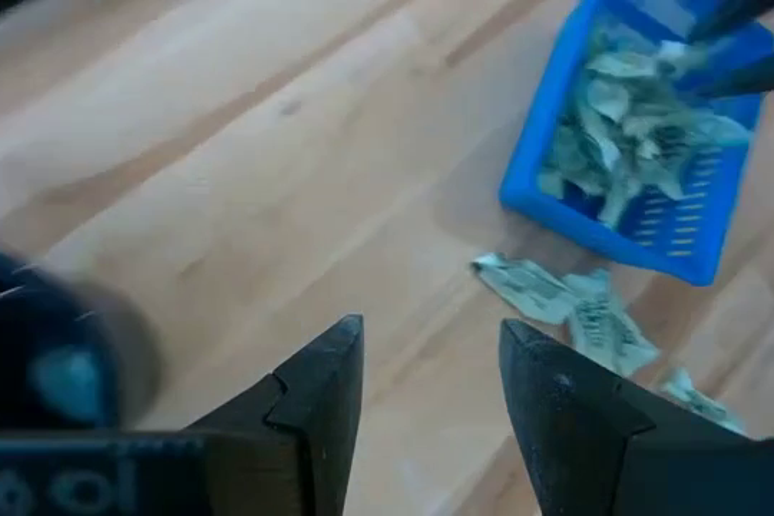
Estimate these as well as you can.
Input: If you want to line up with the blue basket at (668, 238), is it a left or a right move? Answer in JSON.
Output: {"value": "right"}
Input: What advance is still needed to bring the fingertips level with the blue basket at (668, 238)? [millimetres] Answer in JSON.
Output: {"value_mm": 151}
